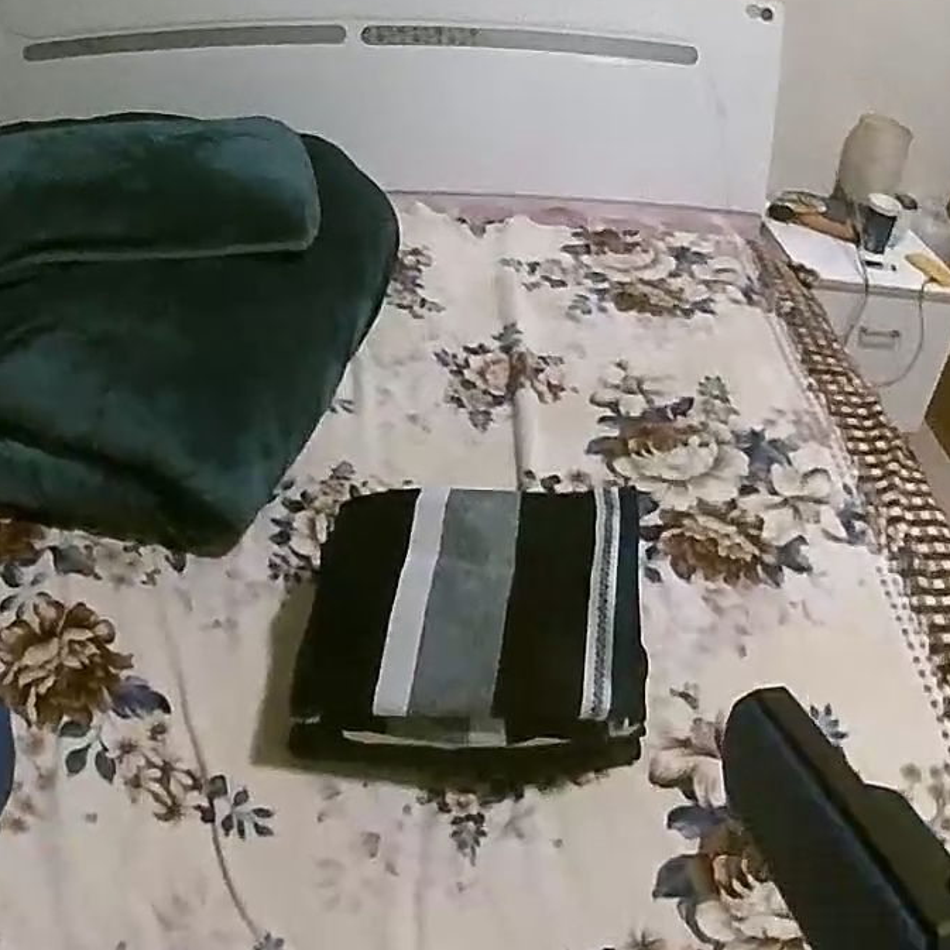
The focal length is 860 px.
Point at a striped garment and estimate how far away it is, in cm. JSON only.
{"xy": [470, 631], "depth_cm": 66.2}
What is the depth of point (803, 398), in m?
1.10
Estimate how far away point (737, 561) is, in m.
0.87
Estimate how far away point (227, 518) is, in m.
0.86
